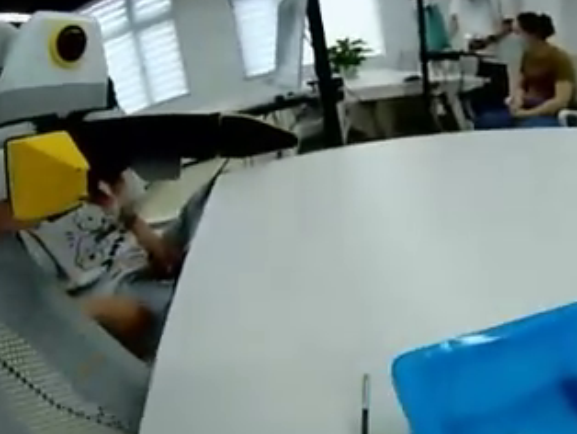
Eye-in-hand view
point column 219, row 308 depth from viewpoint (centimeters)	31
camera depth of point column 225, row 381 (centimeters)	23
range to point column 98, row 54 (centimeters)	20
